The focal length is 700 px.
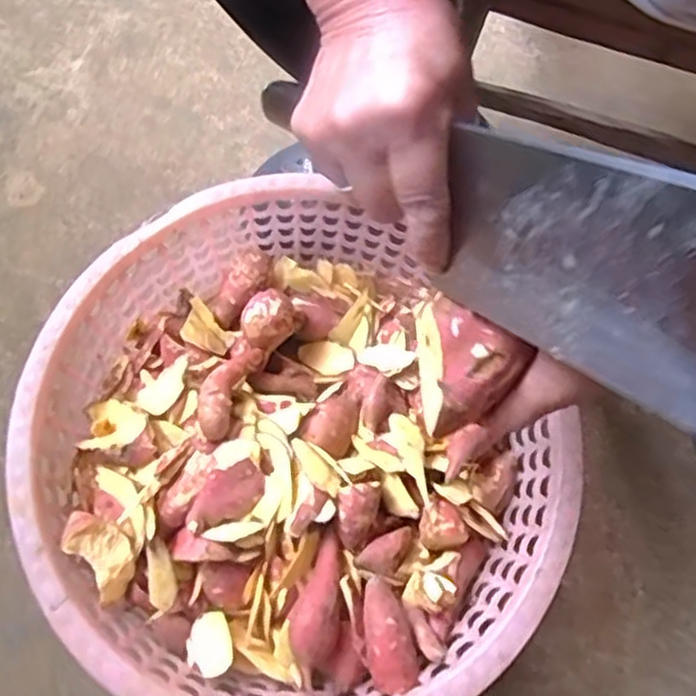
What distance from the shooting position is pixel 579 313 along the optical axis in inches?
9.56

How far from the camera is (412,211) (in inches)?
10.64

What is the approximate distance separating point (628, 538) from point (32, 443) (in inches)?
17.89

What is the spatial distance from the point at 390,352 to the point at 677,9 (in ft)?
1.030

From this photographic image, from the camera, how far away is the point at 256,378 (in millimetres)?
570

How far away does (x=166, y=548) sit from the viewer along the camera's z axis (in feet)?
1.593

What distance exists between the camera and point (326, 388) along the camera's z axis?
1.912ft

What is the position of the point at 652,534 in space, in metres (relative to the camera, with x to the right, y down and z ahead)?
(0.239, 0.140, 0.600)

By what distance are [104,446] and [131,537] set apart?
0.066m

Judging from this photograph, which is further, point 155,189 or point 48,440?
point 155,189

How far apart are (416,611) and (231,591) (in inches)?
4.74

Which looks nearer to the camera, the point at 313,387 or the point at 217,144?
the point at 313,387

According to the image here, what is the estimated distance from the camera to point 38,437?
478mm

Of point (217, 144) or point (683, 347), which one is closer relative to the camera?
point (683, 347)

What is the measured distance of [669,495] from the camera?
1.992ft

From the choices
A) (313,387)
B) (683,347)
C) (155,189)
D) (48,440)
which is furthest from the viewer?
(155,189)

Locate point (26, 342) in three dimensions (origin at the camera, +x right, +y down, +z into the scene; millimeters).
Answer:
(-291, -9, 625)

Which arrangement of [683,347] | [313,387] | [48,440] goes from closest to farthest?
[683,347] → [48,440] → [313,387]

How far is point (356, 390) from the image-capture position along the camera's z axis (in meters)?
0.551

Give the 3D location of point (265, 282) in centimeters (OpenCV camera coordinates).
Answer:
(-6.9, -5.8, 57.4)

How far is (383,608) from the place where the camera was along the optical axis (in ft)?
1.528

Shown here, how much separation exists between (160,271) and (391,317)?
0.629 ft

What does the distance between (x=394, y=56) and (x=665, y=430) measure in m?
0.472
